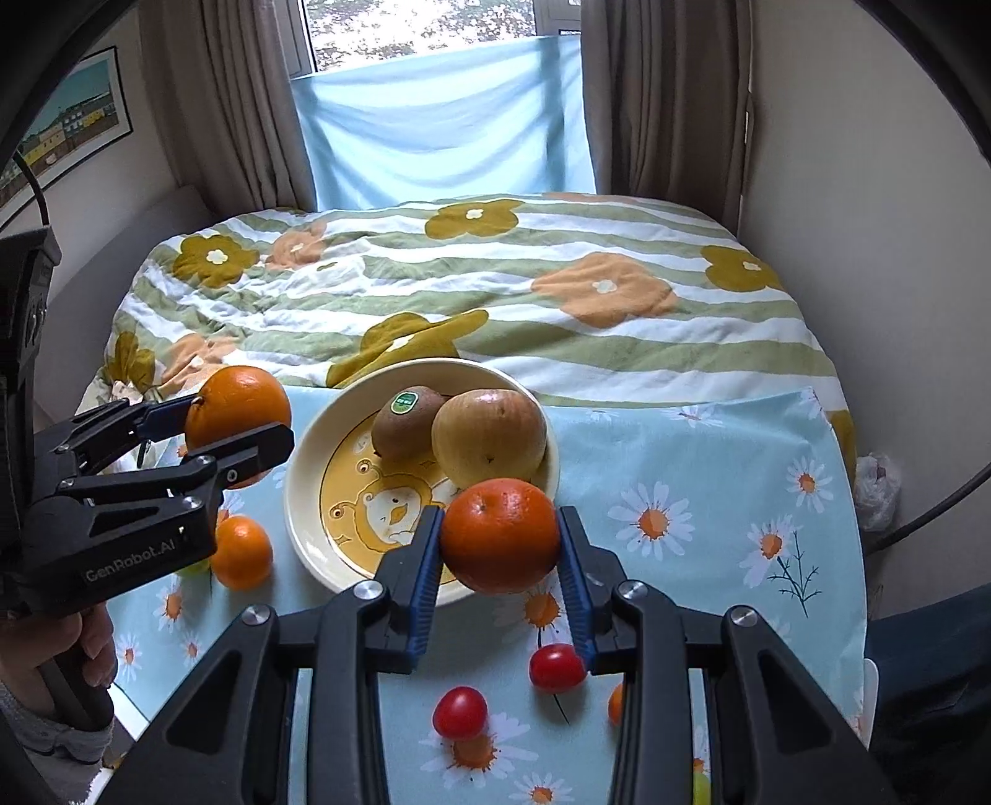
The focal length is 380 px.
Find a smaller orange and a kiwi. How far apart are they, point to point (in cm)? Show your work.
Smaller orange: pixel (500, 535), depth ≈ 9.7 cm
Kiwi: pixel (406, 422), depth ≈ 26.5 cm
Difference in the image plane ≈ 7.2 cm
Depth difference = 26.5 - 9.7 = 16.8 cm
Distance = √(difference in the image plane² + depth difference²) = √(7.2² + 16.8²) = 18.3 cm
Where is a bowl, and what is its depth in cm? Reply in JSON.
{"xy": [309, 446], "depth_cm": 27.4}
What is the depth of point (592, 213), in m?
0.892
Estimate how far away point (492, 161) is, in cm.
117.6
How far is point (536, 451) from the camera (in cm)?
22.7
